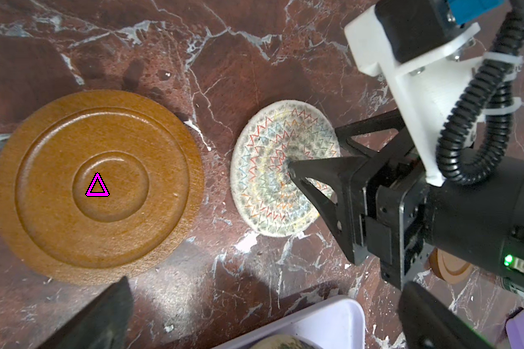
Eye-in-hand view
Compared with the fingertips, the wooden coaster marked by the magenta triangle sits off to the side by 9.9 cm left.
